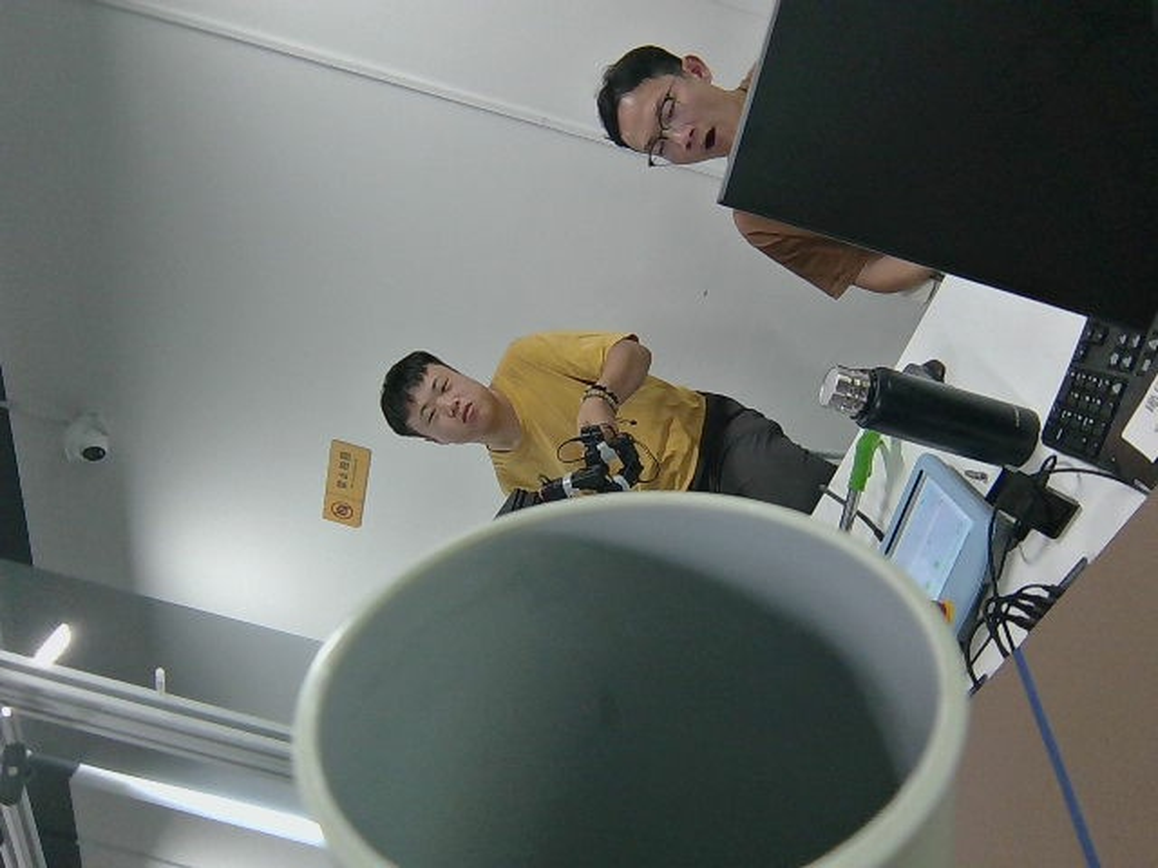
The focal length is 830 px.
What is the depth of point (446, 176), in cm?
237.4
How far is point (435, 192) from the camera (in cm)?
239.8
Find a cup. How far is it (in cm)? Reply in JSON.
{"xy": [641, 679], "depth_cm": 14.3}
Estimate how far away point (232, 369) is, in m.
2.708
